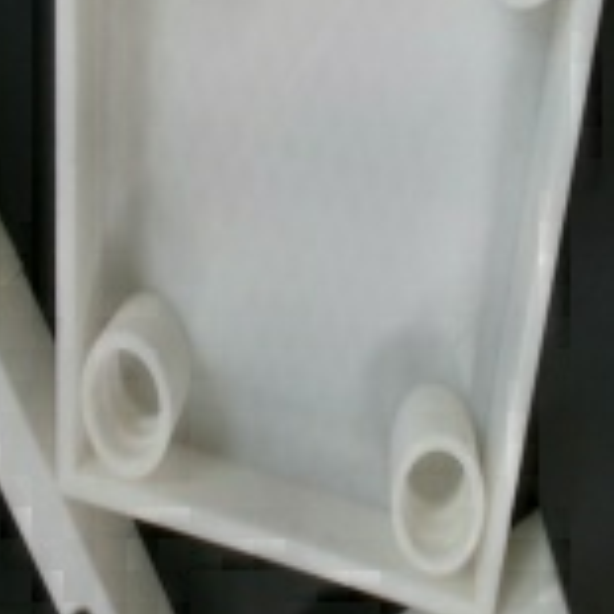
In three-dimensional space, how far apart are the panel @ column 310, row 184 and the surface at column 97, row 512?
4.3 inches.
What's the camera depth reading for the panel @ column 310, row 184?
8.9 inches.
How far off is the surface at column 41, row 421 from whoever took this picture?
9.2 inches.
